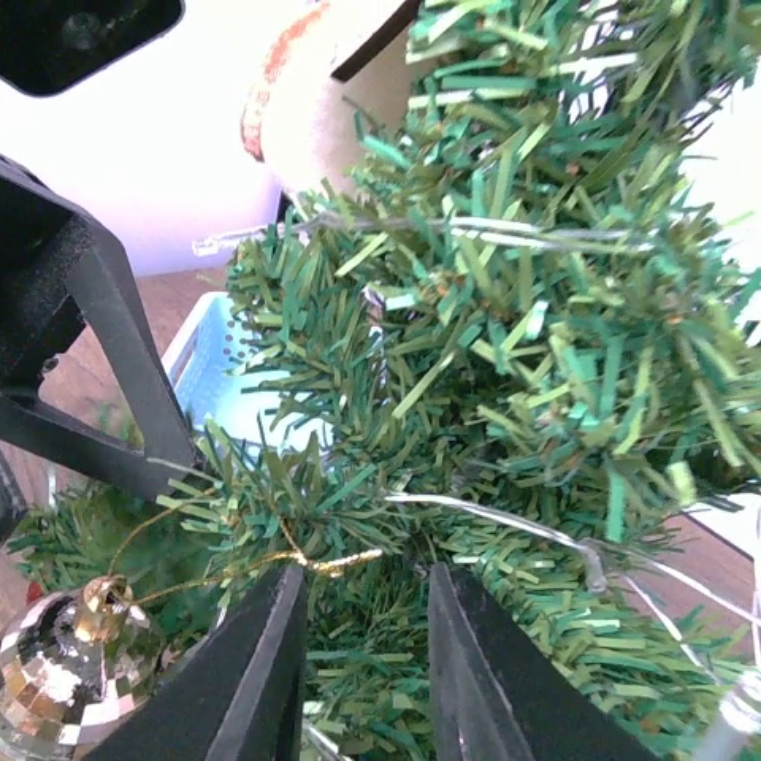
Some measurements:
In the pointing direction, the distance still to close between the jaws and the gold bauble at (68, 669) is 0.018 m.
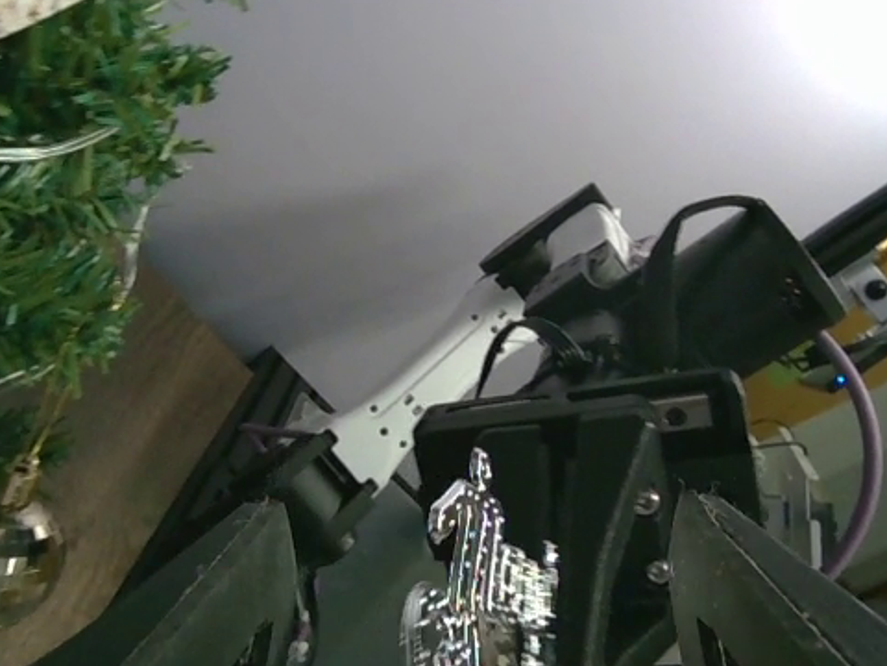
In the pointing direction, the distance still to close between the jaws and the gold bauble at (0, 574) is 0.072 m.
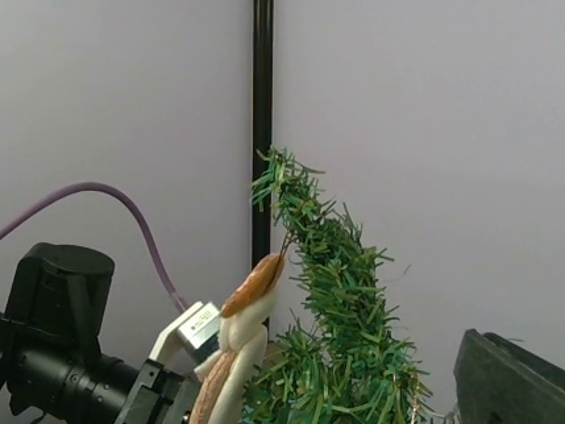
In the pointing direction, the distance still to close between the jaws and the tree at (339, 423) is 0.101 m.
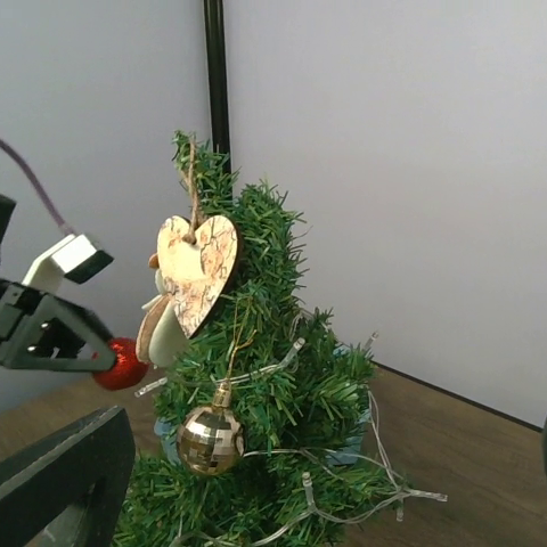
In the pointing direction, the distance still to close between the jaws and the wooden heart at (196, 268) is 0.182 m.
